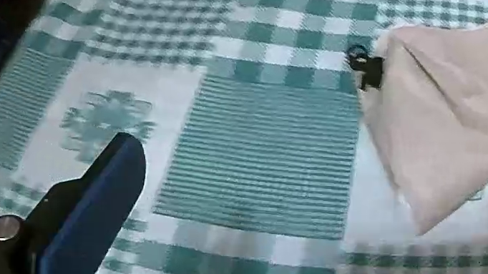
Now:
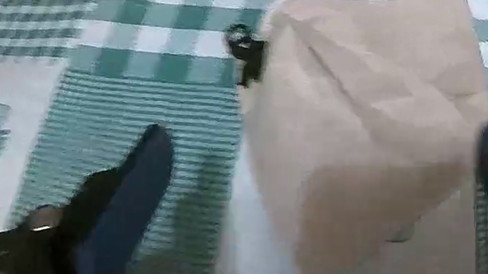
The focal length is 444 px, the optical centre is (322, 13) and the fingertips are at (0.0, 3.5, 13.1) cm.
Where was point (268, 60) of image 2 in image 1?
[387, 70]
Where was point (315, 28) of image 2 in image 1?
[419, 49]
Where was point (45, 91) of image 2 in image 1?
[187, 91]
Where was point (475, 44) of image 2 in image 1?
out of view
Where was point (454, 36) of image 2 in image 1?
out of view
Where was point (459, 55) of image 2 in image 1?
out of view
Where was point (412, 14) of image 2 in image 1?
[480, 42]
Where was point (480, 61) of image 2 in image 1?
out of view
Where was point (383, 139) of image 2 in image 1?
[471, 125]
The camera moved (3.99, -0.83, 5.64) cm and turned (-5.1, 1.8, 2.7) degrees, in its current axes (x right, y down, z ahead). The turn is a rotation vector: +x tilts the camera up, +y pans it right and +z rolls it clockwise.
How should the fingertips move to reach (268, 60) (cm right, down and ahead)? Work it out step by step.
Same point in image 1: (387, 70)
Lens distortion: small
Corrected for the turn = (387, 70) rotated by (5.1, -1.8, -2.7) degrees = (374, 27)
Parallax in x = 374 − 268 = 106 px
Pixels from centre = 374 − 322 = 52 px
Depth = (focal length × move right − pixels from centre × move ahead) ÷ parallax = (444 × 3.99 − 52 × 5.64) ÷ 106 = (1771.56 − 293.28) ÷ 106 = 1478.28 ÷ 106 = 13.9 cm
Right of the camera = (x − centre x) × depth ÷ focal length = (268 − 322) × 13.9 ÷ 444 = -1.7 cm
Down from the camera = (y − centre y) × depth ÷ focal length = (60 − 13) × 13.9 ÷ 444 = 1.5 cm
Offset = (right, down, depth) − fingertips = (-1.7, 1.5, 13.9) − (0.0, 3.5, 13.1) = (-1.7, -2.0, 0.8) cm
If I closed now, would that point be between the fingertips? maybe
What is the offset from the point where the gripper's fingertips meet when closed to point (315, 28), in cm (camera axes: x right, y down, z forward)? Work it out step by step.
Same point in image 1: (419, 49)
Lens distortion: small
Corrected for the turn = (419, 49) rotated by (5.1, -1.8, -2.7) degrees = (405, 5)
Parallax in x = 405 − 315 = 90 px
Pixels from centre = 405 − 322 = 83 px
Depth = (focal length × move right − pixels from centre × move ahead) ÷ parallax = (444 × 3.99 − 83 × 5.64) ÷ 90 = (1771.56 − 468.12) ÷ 90 = 1303.44 ÷ 90 = 14.5 cm
Right of the camera = (x − centre x) × depth ÷ focal length = (315 − 322) × 14.5 ÷ 444 = -0.2 cm
Down from the camera = (y − centre y) × depth ÷ focal length = (28 − 13) × 14.5 ÷ 444 = 0.5 cm
Offset = (right, down, depth) − fingertips = (-0.2, 0.5, 14.5) − (0.0, 3.5, 13.1) = (-0.2, -3.0, 1.4) cm
If I closed now, would that point be between the fingertips? no
